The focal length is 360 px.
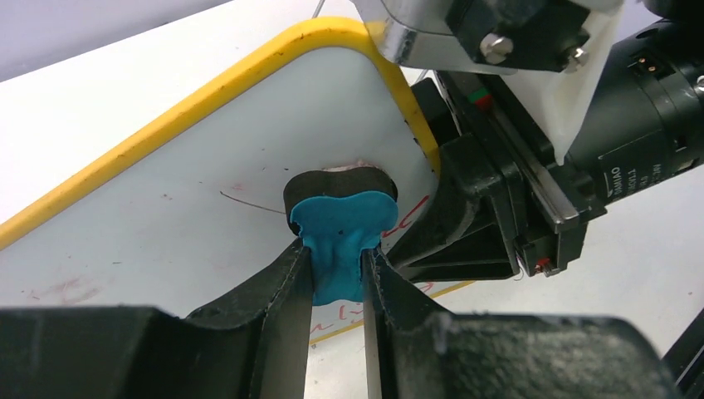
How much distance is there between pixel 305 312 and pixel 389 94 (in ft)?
0.24

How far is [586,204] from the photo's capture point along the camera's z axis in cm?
10.1

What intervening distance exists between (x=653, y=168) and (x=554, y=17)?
0.09 meters

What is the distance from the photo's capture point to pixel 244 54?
0.49m

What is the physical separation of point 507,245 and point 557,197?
4.6 centimetres

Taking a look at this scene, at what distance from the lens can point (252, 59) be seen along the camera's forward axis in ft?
0.30

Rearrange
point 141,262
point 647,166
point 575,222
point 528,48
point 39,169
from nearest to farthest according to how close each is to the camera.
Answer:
point 528,48
point 575,222
point 647,166
point 141,262
point 39,169

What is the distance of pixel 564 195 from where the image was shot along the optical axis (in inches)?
4.07

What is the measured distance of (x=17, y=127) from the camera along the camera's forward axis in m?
0.41

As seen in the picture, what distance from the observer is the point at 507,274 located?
0.18 m

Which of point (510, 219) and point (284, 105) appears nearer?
point (284, 105)

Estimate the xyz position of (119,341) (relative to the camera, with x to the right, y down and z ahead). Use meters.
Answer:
(-0.023, 0.014, 0.035)

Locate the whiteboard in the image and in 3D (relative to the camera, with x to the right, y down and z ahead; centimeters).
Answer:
[207,166], at (-4.6, -1.2, 11.7)

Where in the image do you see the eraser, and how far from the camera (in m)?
(340, 218), 0.115 m

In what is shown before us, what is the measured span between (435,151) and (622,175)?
0.07 meters

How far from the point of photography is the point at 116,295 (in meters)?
0.17

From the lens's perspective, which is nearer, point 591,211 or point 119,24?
point 591,211

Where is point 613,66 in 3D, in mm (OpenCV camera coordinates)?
(93, -49, 125)

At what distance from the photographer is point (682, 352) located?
0.38 meters
